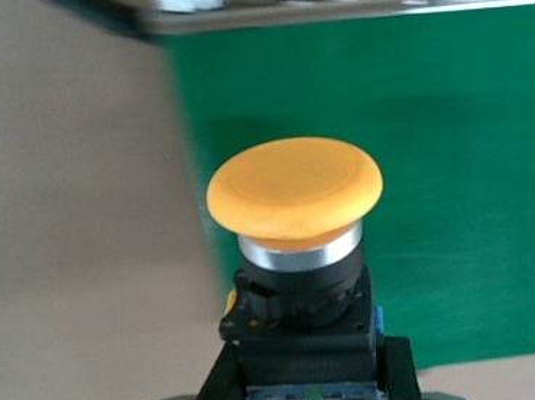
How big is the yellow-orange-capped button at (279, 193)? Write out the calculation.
Physical span ~ 3.9 cm
Edge pixels: (207, 193), (381, 193)
Apparent span = 381 - 207 = 174 px
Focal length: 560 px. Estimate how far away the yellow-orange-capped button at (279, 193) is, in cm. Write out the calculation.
Distance from the camera = focal length * physical span / apparent span = 560 * 3.9 / 174 = 12.6 cm
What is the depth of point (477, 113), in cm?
18.7
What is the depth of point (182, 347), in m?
0.31
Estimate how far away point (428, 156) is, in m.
0.19
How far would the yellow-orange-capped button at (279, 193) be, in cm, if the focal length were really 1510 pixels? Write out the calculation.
Distance from the camera = focal length * physical span / apparent span = 1510 * 3.9 / 174 = 33.8 cm
